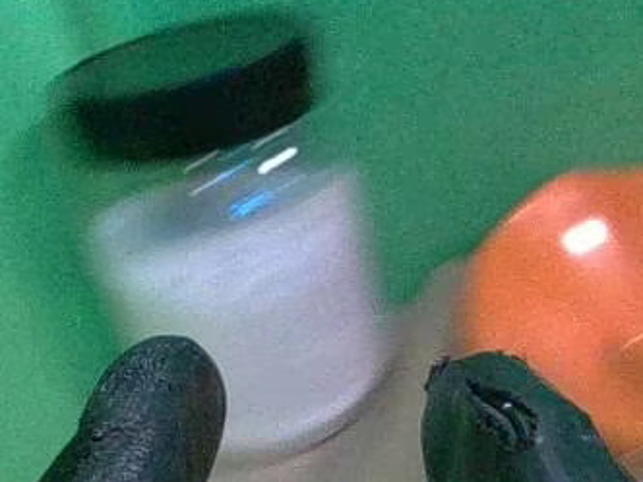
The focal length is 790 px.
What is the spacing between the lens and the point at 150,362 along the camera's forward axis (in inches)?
3.38

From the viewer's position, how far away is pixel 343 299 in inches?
12.46

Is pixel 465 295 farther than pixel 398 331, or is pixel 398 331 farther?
pixel 398 331

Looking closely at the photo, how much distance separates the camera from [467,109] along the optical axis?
364 millimetres

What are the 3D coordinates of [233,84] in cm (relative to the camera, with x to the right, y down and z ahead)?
(-2.9, -5.0, 25.7)

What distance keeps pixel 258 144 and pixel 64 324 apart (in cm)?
11.5

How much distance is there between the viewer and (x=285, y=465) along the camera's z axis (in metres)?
0.31

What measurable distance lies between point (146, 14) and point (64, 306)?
0.14 m

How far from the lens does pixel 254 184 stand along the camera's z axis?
0.28 metres

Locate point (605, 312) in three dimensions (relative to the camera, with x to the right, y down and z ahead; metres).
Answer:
(0.117, 0.030, 0.338)

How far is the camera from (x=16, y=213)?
0.981 feet

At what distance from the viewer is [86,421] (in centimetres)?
7.6

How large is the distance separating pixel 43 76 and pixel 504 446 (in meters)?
0.30

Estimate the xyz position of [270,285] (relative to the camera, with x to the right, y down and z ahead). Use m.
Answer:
(-0.019, 0.017, 0.289)

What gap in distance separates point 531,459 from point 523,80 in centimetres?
30.8

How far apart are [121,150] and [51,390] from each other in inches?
4.15

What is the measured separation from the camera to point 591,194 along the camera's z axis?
0.36 metres

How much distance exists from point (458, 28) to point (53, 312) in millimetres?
207

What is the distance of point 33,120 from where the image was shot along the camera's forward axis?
0.32 metres
